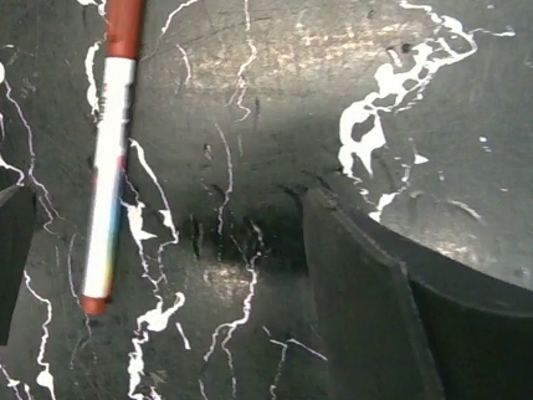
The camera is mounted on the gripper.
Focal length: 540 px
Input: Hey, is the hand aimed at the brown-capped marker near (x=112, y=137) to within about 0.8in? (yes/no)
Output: No
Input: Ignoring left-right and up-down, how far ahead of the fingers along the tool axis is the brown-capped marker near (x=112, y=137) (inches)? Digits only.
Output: 2.1
